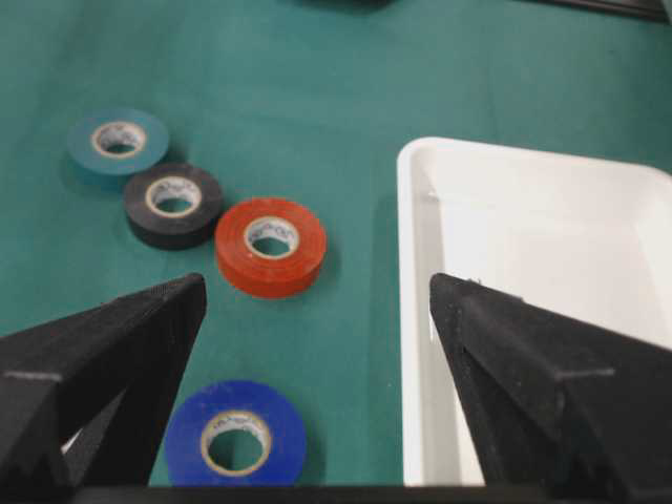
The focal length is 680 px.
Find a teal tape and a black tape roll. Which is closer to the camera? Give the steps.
Teal tape: pixel (118, 141), depth: about 50.0 cm
Black tape roll: pixel (162, 228), depth: about 44.0 cm
Depths: 44.0 < 50.0
Closer to the camera: black tape roll
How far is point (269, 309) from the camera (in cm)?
43.3
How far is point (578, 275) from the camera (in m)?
0.486
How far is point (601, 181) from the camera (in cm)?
50.1
